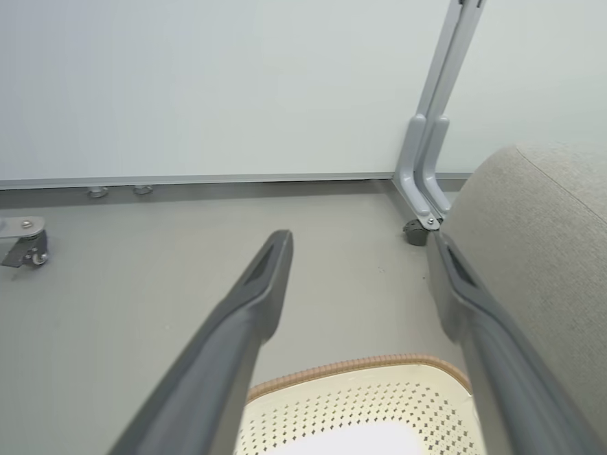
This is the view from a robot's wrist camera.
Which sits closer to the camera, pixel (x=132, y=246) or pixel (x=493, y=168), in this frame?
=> Pixel (x=493, y=168).
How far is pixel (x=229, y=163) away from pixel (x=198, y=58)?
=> 21 centimeters.
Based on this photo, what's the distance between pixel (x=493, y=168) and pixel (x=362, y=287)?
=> 32 centimeters.
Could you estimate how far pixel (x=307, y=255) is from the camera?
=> 70 centimeters.
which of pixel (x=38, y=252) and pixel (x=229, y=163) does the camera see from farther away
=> Pixel (x=229, y=163).
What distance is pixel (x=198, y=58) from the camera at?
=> 58 centimeters.
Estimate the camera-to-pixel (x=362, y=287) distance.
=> 65 centimeters.
